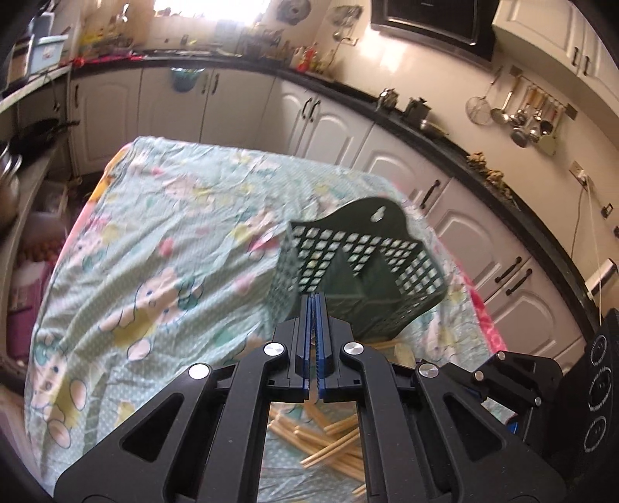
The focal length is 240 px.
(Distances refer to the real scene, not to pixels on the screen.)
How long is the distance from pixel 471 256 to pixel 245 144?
1.512m

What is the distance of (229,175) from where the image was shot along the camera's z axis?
446mm

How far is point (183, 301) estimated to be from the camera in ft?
0.791

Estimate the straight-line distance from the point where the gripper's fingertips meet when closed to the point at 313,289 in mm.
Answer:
164

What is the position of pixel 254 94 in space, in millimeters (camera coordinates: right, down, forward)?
(-342, -959, 1254)

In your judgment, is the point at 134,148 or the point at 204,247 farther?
the point at 134,148

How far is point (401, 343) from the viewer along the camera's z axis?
30.1 centimetres

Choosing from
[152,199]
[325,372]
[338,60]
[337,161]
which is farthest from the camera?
[338,60]

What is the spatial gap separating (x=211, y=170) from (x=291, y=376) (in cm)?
45.8

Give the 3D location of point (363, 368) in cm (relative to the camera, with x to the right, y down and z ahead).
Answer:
(1.8, 3.9, 6.9)

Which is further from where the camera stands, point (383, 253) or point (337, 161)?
point (337, 161)

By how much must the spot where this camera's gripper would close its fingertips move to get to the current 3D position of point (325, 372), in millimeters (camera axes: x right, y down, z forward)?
(6, 8, -58)

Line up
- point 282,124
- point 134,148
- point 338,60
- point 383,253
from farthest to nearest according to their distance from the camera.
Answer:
point 338,60
point 282,124
point 134,148
point 383,253

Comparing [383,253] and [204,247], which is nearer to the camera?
[383,253]

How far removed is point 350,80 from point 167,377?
1.911m

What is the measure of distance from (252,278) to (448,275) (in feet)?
1.325

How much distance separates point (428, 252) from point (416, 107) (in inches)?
46.07

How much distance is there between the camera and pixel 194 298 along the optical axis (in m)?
0.249

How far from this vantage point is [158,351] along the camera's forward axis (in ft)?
0.626

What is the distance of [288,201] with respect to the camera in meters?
0.443

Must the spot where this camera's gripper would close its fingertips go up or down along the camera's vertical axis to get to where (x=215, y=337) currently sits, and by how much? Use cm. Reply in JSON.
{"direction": "down", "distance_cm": 6.2}

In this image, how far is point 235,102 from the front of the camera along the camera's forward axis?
4.020 feet

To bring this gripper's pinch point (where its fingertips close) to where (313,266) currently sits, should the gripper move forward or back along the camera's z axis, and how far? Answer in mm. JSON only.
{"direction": "forward", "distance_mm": 133}

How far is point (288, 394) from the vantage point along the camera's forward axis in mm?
67

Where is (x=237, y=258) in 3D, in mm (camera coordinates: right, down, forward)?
(-96, 16, 311)

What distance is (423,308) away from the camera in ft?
0.832

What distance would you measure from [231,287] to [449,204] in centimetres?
75.6
